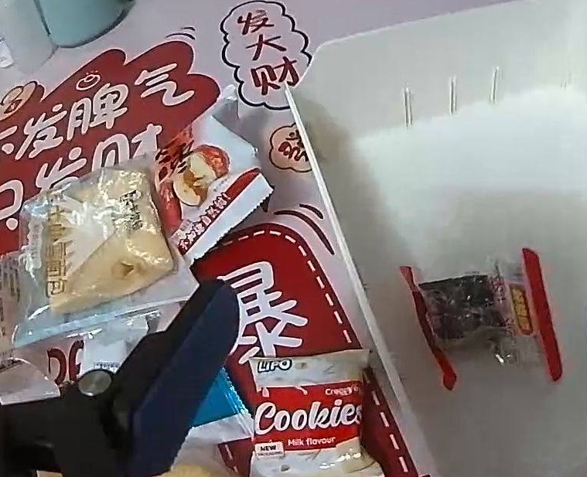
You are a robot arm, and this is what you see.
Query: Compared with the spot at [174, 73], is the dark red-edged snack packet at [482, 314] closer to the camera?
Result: yes
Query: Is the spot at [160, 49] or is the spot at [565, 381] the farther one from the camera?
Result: the spot at [160, 49]
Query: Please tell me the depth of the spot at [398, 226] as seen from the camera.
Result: roughly 29.9 cm
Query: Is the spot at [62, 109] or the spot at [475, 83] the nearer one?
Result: the spot at [475, 83]
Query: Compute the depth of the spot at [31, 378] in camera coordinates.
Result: roughly 26.0 cm
